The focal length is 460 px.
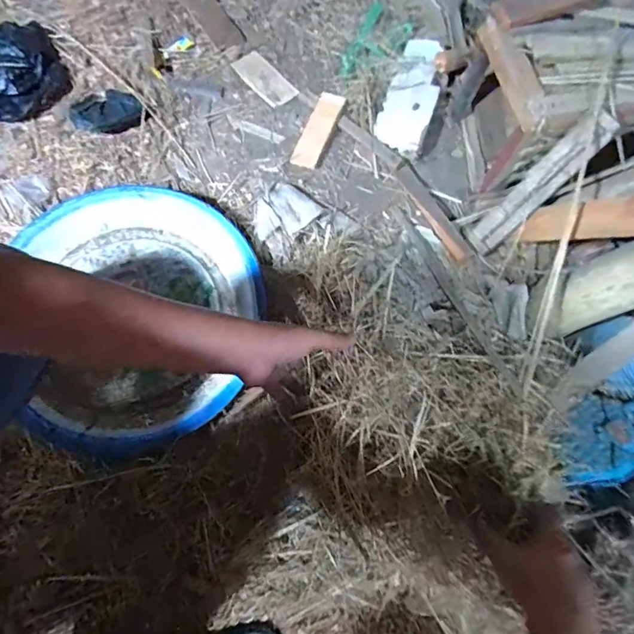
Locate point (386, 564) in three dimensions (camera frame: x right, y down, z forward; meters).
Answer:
(0.090, 0.318, 0.586)

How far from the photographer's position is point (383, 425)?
21.96 inches

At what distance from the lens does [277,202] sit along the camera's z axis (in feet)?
2.44

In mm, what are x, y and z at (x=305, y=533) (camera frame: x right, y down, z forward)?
(-14, 277, 585)

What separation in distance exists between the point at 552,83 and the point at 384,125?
0.27 metres

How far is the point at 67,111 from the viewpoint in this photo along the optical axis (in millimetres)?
768

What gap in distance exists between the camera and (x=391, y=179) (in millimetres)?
795

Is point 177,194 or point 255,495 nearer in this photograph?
point 255,495

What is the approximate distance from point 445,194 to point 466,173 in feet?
0.29

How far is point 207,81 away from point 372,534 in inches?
31.12

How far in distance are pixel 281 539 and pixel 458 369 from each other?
12.94 inches

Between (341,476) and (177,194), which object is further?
(177,194)

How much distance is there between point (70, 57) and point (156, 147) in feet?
0.69

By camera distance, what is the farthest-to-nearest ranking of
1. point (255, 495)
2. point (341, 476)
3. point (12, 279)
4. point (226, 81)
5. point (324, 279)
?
1. point (226, 81)
2. point (324, 279)
3. point (255, 495)
4. point (341, 476)
5. point (12, 279)

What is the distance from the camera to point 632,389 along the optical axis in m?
0.68

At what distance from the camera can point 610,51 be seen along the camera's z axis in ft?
2.17

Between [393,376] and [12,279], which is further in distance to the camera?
[393,376]

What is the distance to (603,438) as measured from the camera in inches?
25.65

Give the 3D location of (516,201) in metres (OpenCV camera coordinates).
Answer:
(0.310, -0.180, 0.710)

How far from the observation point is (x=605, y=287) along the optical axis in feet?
2.01

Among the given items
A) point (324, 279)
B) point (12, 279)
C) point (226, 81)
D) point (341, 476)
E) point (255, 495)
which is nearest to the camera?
point (12, 279)

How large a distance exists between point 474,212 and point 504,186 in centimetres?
6.3

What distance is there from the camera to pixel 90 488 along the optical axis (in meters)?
0.60
